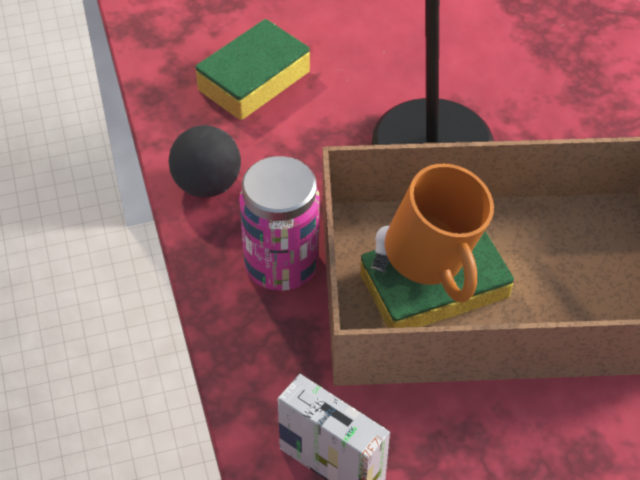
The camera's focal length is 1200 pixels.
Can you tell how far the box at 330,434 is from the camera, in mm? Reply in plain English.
Close to 882 millimetres.
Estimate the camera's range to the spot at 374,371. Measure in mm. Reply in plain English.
Roughly 982 millimetres from the viewpoint.
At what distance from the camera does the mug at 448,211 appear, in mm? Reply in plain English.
1019 millimetres from the camera.
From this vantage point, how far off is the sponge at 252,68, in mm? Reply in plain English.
1183 millimetres.
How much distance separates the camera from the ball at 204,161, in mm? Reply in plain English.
Approximately 1073 millimetres.
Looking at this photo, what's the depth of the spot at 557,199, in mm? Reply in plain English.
The depth is 1120 millimetres.
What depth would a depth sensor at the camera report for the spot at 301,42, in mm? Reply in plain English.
1207 millimetres from the camera.
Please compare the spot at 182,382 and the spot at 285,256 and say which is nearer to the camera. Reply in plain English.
The nearer one is the spot at 285,256.
